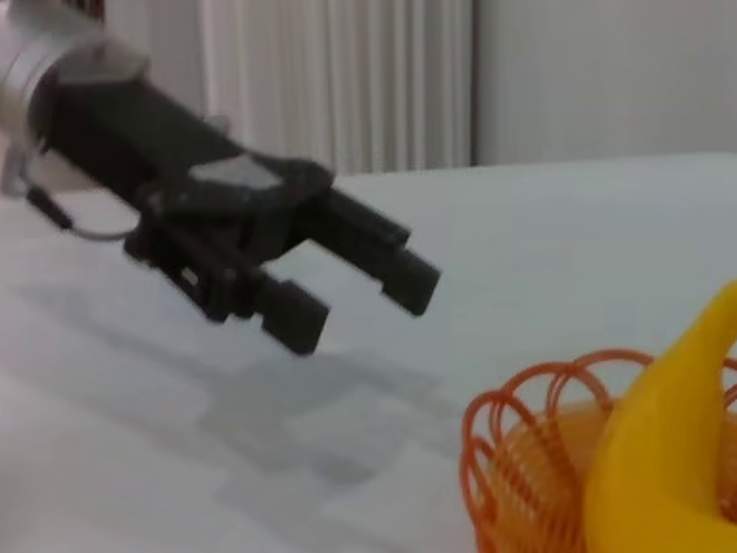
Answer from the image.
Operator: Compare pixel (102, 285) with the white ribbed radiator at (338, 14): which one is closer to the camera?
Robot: pixel (102, 285)
